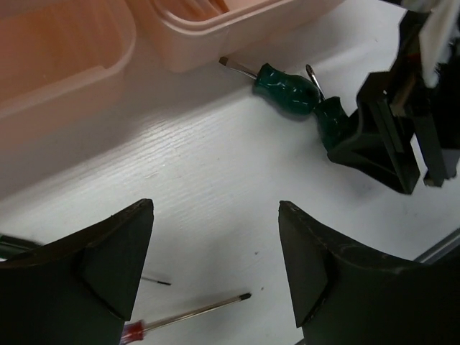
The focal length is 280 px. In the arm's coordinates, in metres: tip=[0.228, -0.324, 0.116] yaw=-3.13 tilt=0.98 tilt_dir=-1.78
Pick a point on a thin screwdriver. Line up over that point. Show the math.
Thin screwdriver: at (187, 316)
Spot straight below the gripper: (183, 201)
Gap right in the picture ≈ 0.005 m
Gap up in the picture ≈ -0.101 m
Picture right, in the arm's axes = (cos(yaw), sin(yaw)) = (cos(-3.13), sin(-3.13)) = (-1.000, -0.012)
Picture up, in the arm's axes = (-sin(yaw), cos(yaw)) = (0.012, -1.000)
Move = gap right · picture right + gap up · picture up = 0.005 · (-1.000, -0.012) + (-0.101) · (0.012, -1.000) = (-0.006, 0.101) m
New position = tip + move = (0.228, -0.324) + (-0.006, 0.101) = (0.222, -0.223) m
Distance to move = √((-0.006)² + 0.101²) = 0.101 m
Lined up before moving (within 0.02 m)? 0.101 ≥ 0.02, so no
